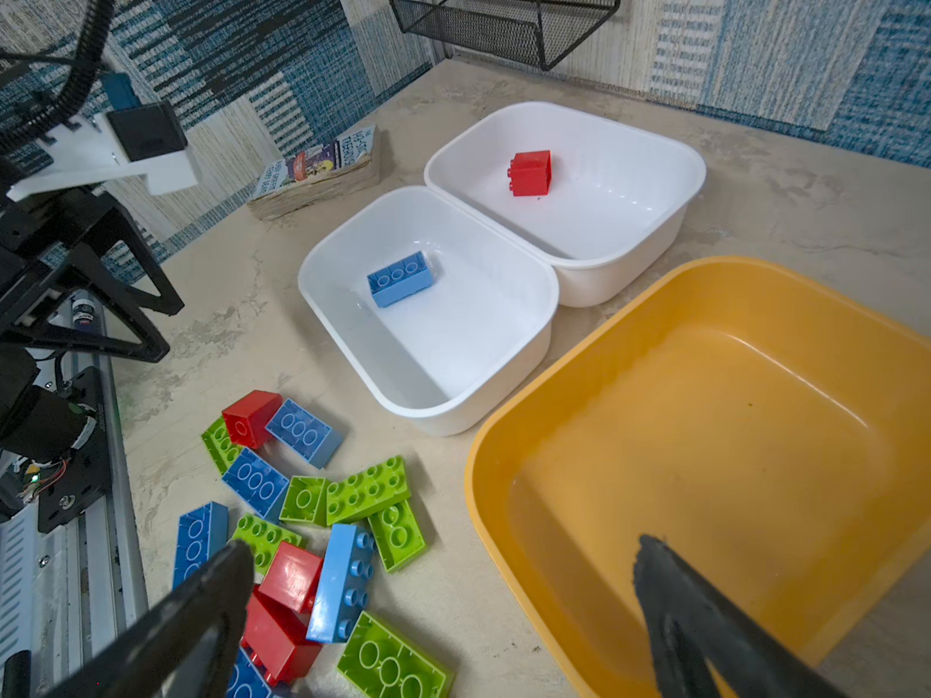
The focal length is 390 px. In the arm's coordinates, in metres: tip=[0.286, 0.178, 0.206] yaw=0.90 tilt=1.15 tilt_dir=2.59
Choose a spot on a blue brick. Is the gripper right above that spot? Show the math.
Blue brick: pixel (347, 565)
Where the gripper would land: (521, 631)
Offset right in the picture ≈ -0.106 m
Offset up in the picture ≈ 0.034 m
Picture right, in the arm's axes = (cos(yaw), sin(yaw)) = (cos(0.90), sin(0.90)) = (0.622, 0.783)
Picture up, in the arm's axes = (-sin(yaw), cos(yaw)) = (-0.783, 0.622)
Move = offset right * picture right + offset up * picture up = -0.106 * (0.622, 0.783) + 0.034 * (-0.783, 0.622) = (-0.093, -0.062) m
Target = tip + move = (0.286, 0.178) + (-0.093, -0.062) = (0.193, 0.116) m
Length of the move = sqrt((-0.093)^2 + (-0.062)^2) = 0.112 m
Lined up (within 0.02 m)? 0.112 >= 0.02, so no
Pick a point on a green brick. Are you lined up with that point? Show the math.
Green brick: pixel (370, 490)
Where the gripper would land: (521, 631)
Offset right in the picture ≈ -0.097 m
Offset up in the picture ≈ 0.082 m
Picture right, in the arm's axes = (cos(yaw), sin(yaw)) = (cos(0.90), sin(0.90)) = (0.622, 0.783)
Picture up, in the arm's axes = (-sin(yaw), cos(yaw)) = (-0.783, 0.622)
Move = offset right * picture right + offset up * picture up = -0.097 * (0.622, 0.783) + 0.082 * (-0.783, 0.622) = (-0.125, -0.025) m
Target = tip + move = (0.286, 0.178) + (-0.125, -0.025) = (0.161, 0.153) m
Length of the move = sqrt((-0.125)^2 + (-0.025)^2) = 0.127 m
Lined up (within 0.02 m)? 0.127 >= 0.02, so no
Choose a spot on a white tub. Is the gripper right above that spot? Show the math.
White tub: pixel (599, 228)
Where the gripper would land: (521, 631)
Offset right in the picture ≈ 0.118 m
Offset up in the picture ≈ 0.306 m
Picture right, in the arm's axes = (cos(yaw), sin(yaw)) = (cos(0.90), sin(0.90)) = (0.622, 0.783)
Picture up, in the arm's axes = (-sin(yaw), cos(yaw)) = (-0.783, 0.622)
Move = offset right * picture right + offset up * picture up = 0.118 * (0.622, 0.783) + 0.306 * (-0.783, 0.622) = (-0.166, 0.283) m
Target = tip + move = (0.286, 0.178) + (-0.166, 0.283) = (0.120, 0.461) m
Length of the move = sqrt((-0.166)^2 + 0.283^2) = 0.328 m
Lined up (within 0.02 m)? 0.328 >= 0.02, so no
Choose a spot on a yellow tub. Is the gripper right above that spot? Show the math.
Yellow tub: pixel (754, 423)
Where the gripper would land: (521, 631)
Offset right in the picture ≈ 0.169 m
Offset up in the picture ≈ 0.102 m
Picture right, in the arm's axes = (cos(yaw), sin(yaw)) = (cos(0.90), sin(0.90)) = (0.622, 0.783)
Picture up, in the arm's axes = (-sin(yaw), cos(yaw)) = (-0.783, 0.622)
Move = offset right * picture right + offset up * picture up = 0.169 * (0.622, 0.783) + 0.102 * (-0.783, 0.622) = (0.025, 0.196) m
Target = tip + move = (0.286, 0.178) + (0.025, 0.196) = (0.311, 0.374) m
Length of the move = sqrt(0.025^2 + 0.196^2) = 0.198 m
Lined up (within 0.02 m)? 0.198 >= 0.02, so no
